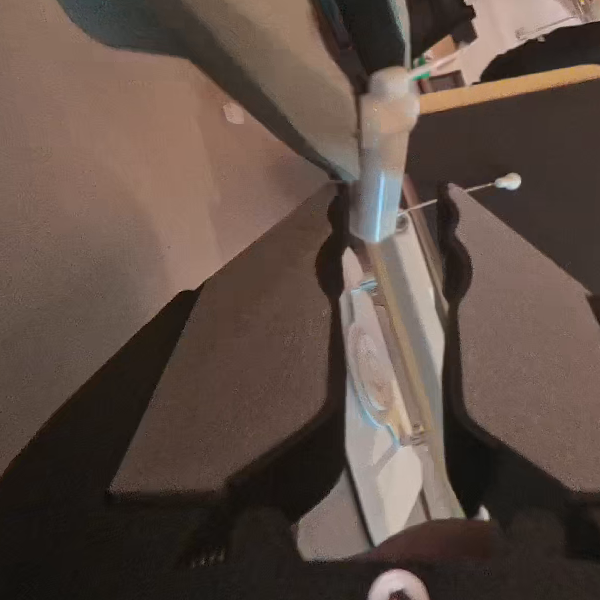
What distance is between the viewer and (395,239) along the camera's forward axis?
28.5 cm

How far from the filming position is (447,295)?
110 millimetres

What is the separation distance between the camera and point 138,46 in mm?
120

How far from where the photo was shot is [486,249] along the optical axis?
3.96 inches

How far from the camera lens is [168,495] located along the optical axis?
70mm

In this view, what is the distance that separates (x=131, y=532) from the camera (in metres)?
0.067

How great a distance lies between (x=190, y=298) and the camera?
0.323ft

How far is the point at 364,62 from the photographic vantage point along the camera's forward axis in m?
0.132

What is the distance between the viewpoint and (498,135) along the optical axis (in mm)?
317
